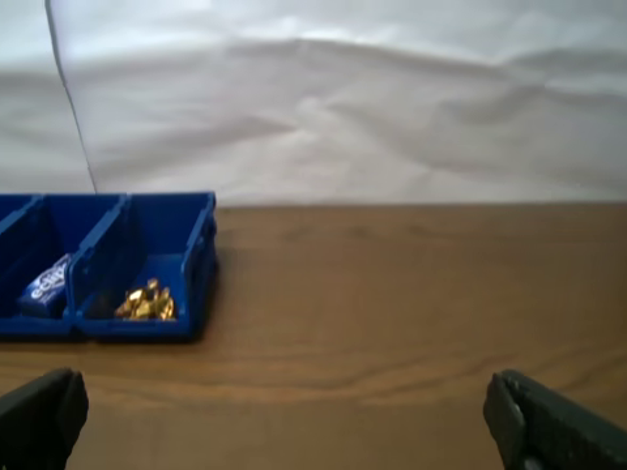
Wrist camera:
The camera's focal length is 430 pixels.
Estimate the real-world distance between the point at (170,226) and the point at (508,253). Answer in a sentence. The point at (170,226) and the point at (508,253) are 40.5 cm apart.
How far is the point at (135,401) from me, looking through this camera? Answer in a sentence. The distance between the lens and the point at (135,401) is 32.6 cm.
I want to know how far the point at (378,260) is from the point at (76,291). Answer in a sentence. From the point at (378,260) to the point at (76,291) it is 31.9 cm.
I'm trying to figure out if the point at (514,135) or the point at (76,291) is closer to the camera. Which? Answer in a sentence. Looking at the point at (514,135) and the point at (76,291), the camera sits closer to the point at (76,291).
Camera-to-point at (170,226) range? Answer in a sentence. The point at (170,226) has a depth from the camera of 48.6 cm.
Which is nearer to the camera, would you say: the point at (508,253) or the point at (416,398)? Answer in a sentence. Of the point at (508,253) and the point at (416,398), the one in front from the camera's view is the point at (416,398).
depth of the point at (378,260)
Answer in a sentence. From where the picture was taken, the point at (378,260) is about 51.0 cm away.
